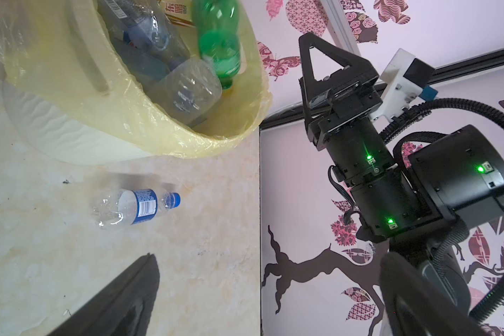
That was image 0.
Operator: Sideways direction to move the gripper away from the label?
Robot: right
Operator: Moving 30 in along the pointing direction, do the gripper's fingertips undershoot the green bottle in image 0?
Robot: no
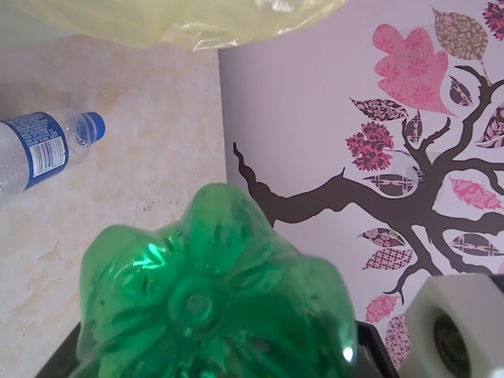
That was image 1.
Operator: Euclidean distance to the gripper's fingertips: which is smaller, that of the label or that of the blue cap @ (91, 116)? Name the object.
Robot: the label
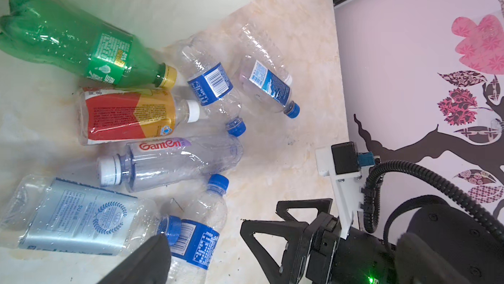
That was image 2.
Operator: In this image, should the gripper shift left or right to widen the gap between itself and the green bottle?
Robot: right
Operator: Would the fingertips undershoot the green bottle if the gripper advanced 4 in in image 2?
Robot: yes
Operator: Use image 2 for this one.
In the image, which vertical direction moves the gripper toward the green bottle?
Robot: up
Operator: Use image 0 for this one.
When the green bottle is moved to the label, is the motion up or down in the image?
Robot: down
